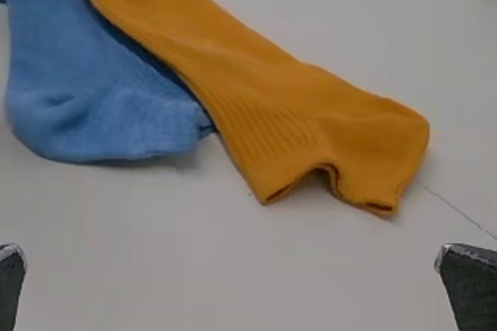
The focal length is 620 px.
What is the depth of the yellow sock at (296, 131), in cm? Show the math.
Actual size ~ 15.3 cm
Endpoints: (107, 18), (400, 194)
Apparent size = sqrt((400 - 107)**2 + (194 - 18)**2) = 342 px
Depth = focal length * actual size / apparent size = 620 * 15.3 / 342 = 27.7 cm
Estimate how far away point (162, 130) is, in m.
0.240
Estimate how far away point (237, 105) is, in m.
0.256
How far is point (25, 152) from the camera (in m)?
0.232
